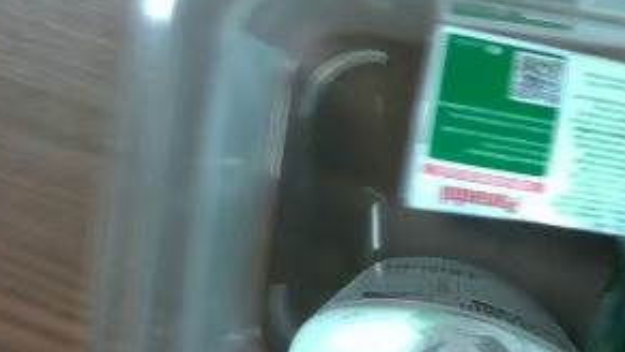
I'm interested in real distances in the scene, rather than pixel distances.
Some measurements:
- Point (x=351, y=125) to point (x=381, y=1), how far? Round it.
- Approximately 4 cm
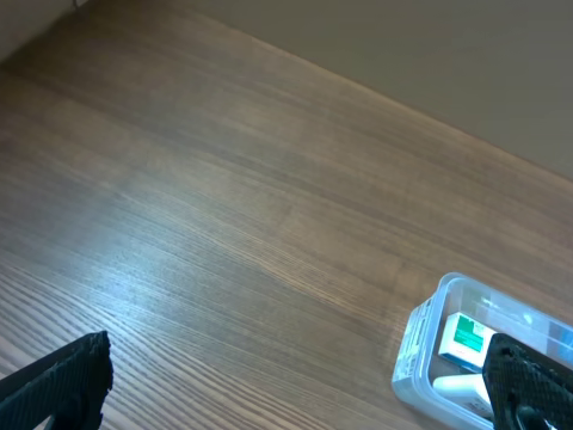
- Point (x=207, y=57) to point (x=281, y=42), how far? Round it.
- Approximately 13 cm
